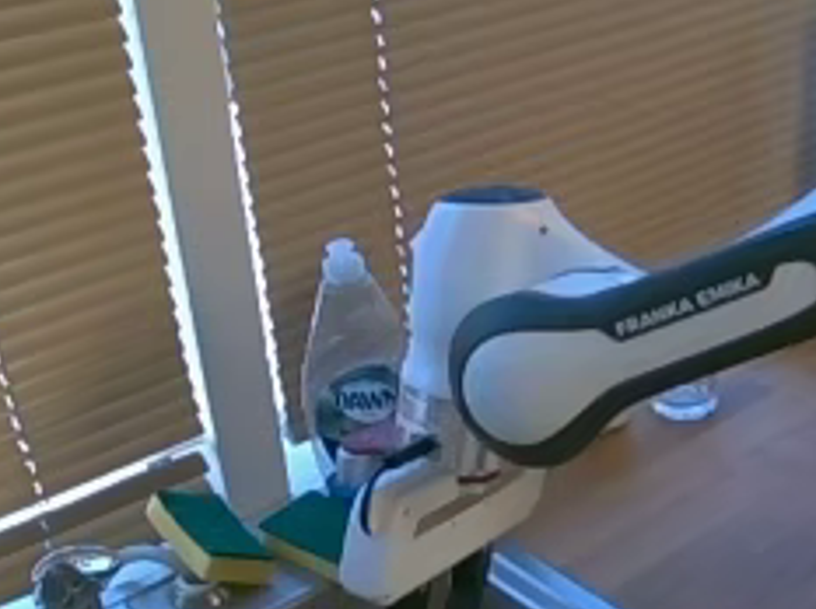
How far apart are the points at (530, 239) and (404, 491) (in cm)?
17.4
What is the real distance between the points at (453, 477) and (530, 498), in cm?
12.3
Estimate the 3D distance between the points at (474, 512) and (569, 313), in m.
0.238
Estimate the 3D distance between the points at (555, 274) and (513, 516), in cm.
21.6
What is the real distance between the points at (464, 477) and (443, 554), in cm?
5.5
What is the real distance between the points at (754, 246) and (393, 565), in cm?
31.4
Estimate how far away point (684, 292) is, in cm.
74.7
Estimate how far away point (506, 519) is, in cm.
100.3
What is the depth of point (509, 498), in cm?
99.9
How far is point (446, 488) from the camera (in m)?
0.912
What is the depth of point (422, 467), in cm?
90.5
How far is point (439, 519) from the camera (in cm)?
91.8
